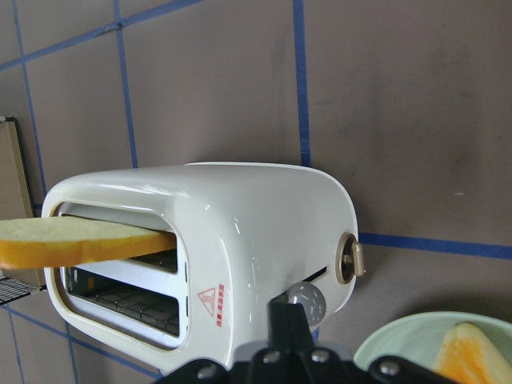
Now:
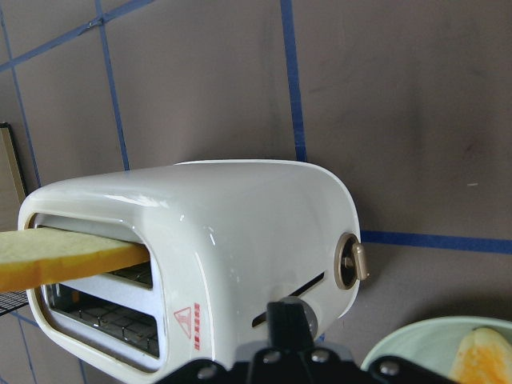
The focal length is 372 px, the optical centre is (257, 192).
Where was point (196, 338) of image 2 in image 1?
[218, 316]
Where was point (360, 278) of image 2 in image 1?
[357, 274]
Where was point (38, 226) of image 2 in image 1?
[62, 215]
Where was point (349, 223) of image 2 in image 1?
[349, 224]
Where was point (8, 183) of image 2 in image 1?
[11, 176]
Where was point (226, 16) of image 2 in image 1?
[242, 30]
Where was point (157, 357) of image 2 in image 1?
[176, 336]
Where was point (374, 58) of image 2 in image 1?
[377, 78]
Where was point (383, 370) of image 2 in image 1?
on the gripper
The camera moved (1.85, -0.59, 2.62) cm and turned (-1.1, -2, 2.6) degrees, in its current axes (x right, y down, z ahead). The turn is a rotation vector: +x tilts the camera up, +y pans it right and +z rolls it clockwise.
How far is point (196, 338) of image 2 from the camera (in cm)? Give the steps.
Match in image 1: (218, 316)
Lens distortion: small
Without the rotation = (218, 316) rotated by (1.1, 2, -2.6) degrees = (237, 309)
Parallax in x = 237 − 196 = 41 px
Pixels from centre = 237 − 257 = -20 px
Depth = (focal length × move right − pixels from centre × move ahead) / parallax = (372 × 1.85 − (-20) × 2.62) / 41 = (688.2 − (-52.4)) / 41 = 740.6 / 41 = 18.1 cm
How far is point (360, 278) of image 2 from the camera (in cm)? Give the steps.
Match in image 1: (357, 274)
Lens distortion: small
Without the rotation = (357, 274) rotated by (1.1, 2, -2.6) degrees = (374, 262)
Parallax in y = 262 − 278 = -16 px
Pixels from centre = 262 − 192 = 70 px
Depth = (focal length × move down − pixels from centre × move ahead) / parallax = (372 × (-0.59) − 70 × 2.62) / (-16) = (-219.48 − 183.4) / (-16) = -402.88 / (-16) = 25.2 cm
